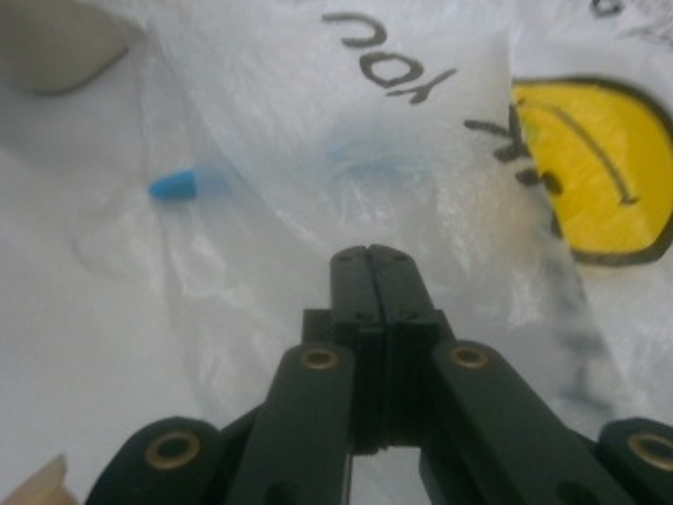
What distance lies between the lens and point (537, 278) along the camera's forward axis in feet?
0.607

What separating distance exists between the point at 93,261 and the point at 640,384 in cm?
22.6

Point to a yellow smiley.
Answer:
(606, 173)

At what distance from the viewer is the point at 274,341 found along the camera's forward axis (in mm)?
180

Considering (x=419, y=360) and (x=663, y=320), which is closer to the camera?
(x=419, y=360)

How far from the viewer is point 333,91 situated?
0.811 ft

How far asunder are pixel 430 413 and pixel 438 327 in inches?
0.57

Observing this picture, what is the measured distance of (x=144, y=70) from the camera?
0.269 metres

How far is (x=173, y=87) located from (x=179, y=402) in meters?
0.179

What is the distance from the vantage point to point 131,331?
0.186 m

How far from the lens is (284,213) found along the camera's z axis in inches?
8.25

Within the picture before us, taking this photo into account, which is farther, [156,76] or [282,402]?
[156,76]

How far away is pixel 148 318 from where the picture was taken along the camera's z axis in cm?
18.9

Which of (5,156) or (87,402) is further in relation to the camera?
(5,156)

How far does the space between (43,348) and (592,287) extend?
0.727 ft

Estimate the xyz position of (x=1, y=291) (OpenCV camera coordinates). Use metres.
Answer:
(-0.149, 0.017, 0.199)

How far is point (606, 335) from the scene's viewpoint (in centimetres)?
17.2

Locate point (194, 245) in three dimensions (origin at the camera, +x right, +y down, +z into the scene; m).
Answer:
(-0.064, -0.003, 0.205)
